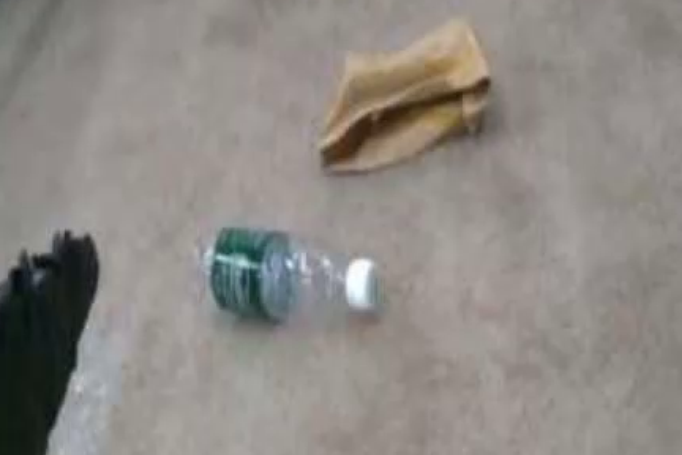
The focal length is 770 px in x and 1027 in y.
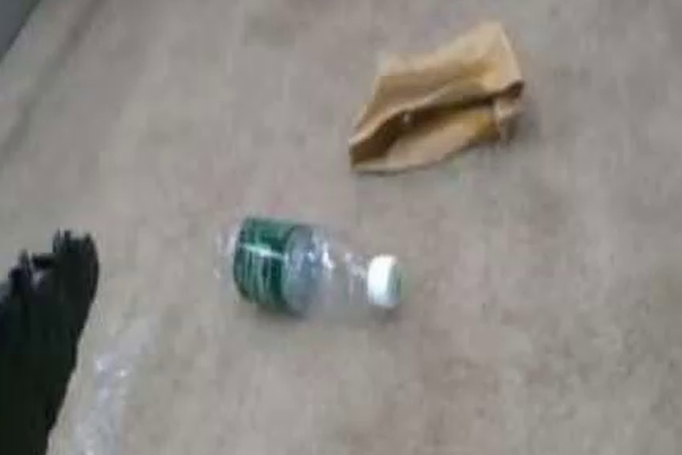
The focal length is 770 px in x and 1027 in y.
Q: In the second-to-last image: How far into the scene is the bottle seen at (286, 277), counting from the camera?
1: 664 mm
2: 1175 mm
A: 1
